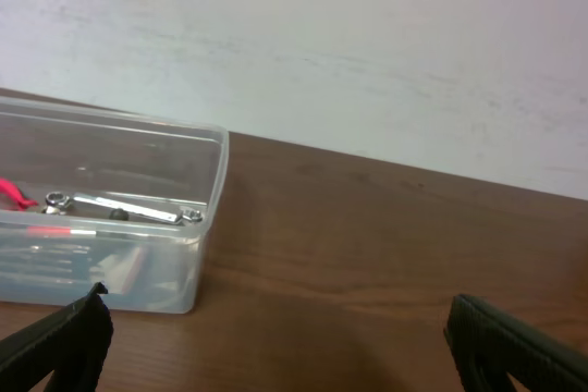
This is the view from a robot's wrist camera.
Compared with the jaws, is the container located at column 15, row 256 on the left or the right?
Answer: left
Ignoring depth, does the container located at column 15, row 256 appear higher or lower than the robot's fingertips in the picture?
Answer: higher
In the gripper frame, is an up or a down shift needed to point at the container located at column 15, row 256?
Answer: down
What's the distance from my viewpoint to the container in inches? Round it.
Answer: approx. 9 inches
